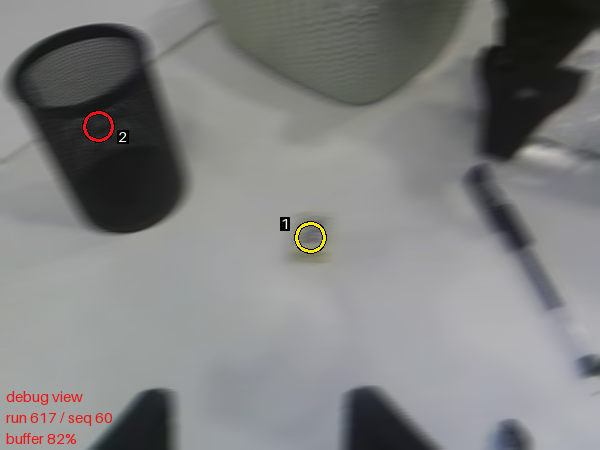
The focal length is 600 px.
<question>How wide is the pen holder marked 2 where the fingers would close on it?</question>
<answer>3.1 in</answer>
